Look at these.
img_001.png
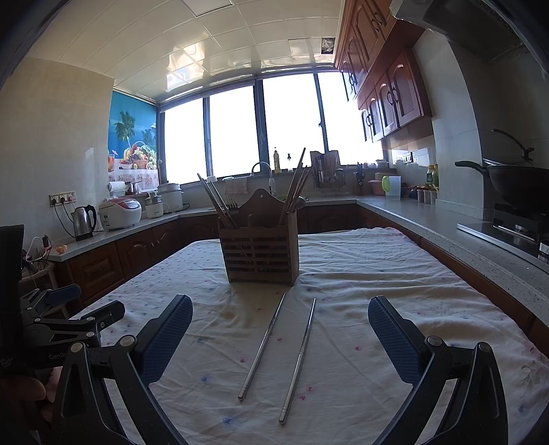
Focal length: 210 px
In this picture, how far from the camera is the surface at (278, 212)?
425 millimeters
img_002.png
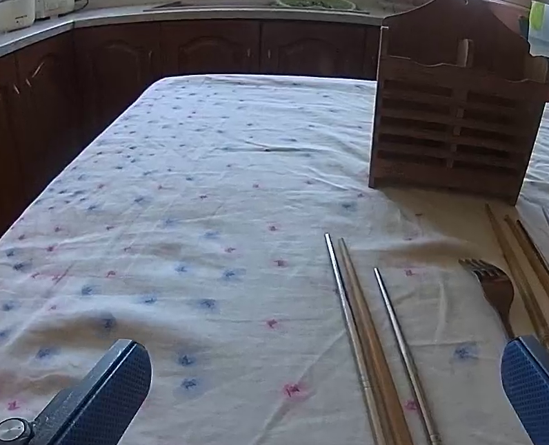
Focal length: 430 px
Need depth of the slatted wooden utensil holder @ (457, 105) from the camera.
308 millimeters
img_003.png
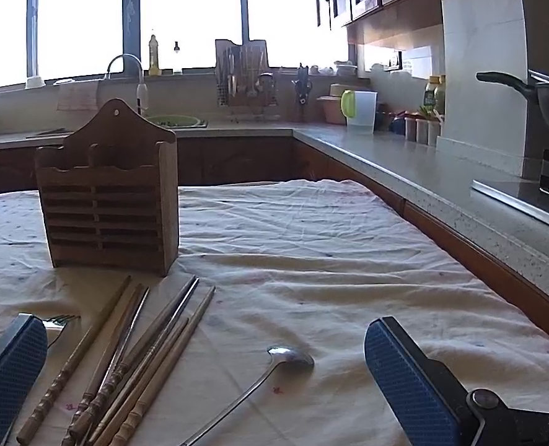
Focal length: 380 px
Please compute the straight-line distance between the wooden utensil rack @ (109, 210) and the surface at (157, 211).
51 millimeters
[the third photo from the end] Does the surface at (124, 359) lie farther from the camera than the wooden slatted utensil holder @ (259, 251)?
No
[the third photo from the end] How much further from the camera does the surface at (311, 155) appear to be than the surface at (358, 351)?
1630 millimeters
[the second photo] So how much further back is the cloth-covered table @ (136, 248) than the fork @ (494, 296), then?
42 millimeters
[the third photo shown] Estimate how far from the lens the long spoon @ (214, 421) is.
204 millimeters
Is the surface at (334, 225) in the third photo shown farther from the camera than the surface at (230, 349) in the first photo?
Yes
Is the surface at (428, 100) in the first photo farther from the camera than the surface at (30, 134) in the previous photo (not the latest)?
No
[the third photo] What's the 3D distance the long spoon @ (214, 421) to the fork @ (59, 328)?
161 millimeters
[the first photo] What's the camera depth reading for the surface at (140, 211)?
1277 millimeters
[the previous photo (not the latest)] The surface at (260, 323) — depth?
226 millimeters
